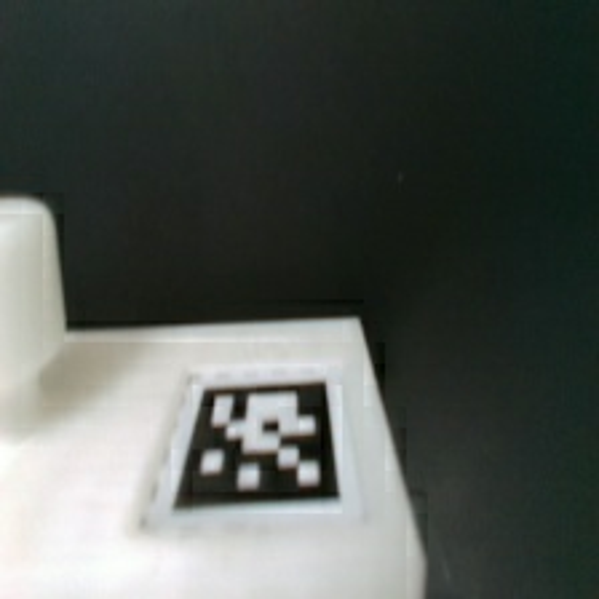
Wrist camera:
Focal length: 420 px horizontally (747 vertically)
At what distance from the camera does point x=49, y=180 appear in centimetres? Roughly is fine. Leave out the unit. 9
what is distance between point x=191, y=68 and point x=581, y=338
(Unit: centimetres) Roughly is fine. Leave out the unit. 10
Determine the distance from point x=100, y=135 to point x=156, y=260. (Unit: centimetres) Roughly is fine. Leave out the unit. 2
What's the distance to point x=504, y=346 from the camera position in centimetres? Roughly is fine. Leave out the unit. 10
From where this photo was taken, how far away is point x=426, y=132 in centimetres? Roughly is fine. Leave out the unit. 9
